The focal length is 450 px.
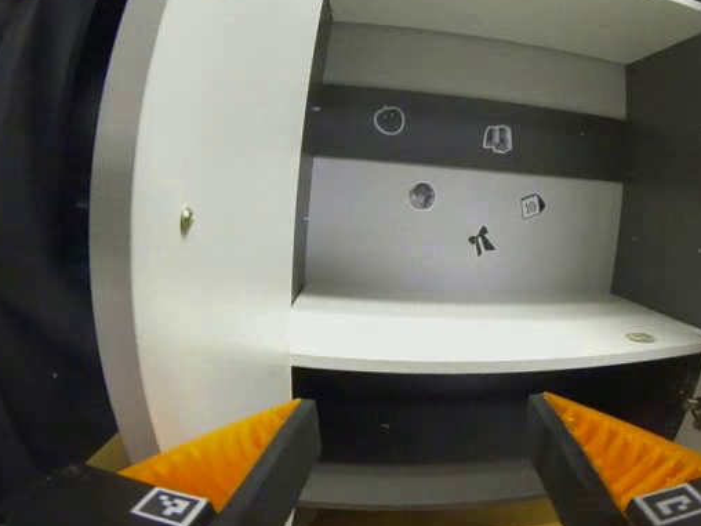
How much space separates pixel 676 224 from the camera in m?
0.490

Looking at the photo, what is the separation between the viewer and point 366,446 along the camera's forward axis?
53.4 cm

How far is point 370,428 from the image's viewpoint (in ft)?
1.891

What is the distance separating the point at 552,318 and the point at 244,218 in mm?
449

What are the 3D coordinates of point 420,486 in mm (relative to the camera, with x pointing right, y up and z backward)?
(67, -297, -448)

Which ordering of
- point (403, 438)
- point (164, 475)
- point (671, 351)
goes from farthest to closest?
point (403, 438), point (671, 351), point (164, 475)

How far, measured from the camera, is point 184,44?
12.2 cm

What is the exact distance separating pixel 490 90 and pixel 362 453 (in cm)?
62.6

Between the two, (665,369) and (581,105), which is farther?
(581,105)

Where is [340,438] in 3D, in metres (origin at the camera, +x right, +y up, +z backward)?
(-0.022, -0.266, -0.550)

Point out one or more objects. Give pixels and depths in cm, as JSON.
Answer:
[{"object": "shoe cabinet", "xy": [493, 336], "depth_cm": 46.2}]

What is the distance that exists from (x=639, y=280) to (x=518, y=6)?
50.2 centimetres

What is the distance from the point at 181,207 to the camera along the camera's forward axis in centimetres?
14.9

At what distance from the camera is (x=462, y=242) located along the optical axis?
664 millimetres

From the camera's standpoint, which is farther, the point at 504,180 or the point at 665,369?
the point at 504,180

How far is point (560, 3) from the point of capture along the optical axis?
420 millimetres

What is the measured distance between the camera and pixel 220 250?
0.195m

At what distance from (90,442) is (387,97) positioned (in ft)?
3.774
